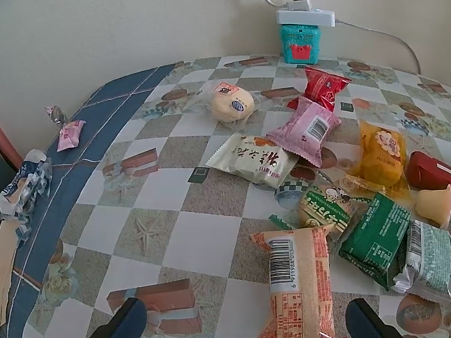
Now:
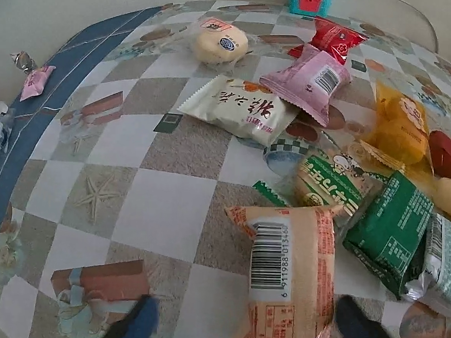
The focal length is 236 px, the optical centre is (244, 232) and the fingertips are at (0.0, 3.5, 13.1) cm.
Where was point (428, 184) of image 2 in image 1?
[407, 198]
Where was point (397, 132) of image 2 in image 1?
[375, 162]
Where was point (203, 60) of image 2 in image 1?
[219, 119]
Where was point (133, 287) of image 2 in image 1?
[182, 299]
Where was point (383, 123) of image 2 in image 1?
[365, 156]
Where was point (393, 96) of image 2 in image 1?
[372, 131]
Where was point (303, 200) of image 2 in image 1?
[305, 225]
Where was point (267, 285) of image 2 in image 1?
[281, 280]
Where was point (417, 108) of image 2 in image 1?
[393, 137]
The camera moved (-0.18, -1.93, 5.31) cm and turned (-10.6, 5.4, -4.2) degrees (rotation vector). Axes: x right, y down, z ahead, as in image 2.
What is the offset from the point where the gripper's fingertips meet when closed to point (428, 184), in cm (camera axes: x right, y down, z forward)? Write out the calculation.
In image 1: (407, 198)
Lens distortion: too large to triangulate
Estimated depth: about 14.2 cm
Right of the camera: about 14.5 cm
Down from the camera: about -3.8 cm
From the fingertips = (right, down, depth) - fingertips = (14.5, -3.8, 14.2) - (0.0, 3.5, 13.1) = (14.5, -7.3, 1.1) cm
Would closing now pinch that exact spot? no
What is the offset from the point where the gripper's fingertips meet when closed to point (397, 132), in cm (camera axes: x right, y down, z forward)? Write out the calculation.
In image 1: (375, 162)
Lens distortion: too large to triangulate
Estimated depth: about 13.6 cm
Right of the camera: about 11.2 cm
Down from the camera: about -7.3 cm
From the fingertips = (right, down, depth) - fingertips = (11.2, -7.3, 13.6) - (0.0, 3.5, 13.1) = (11.2, -10.8, 0.5) cm
Would closing now pinch that exact spot? no
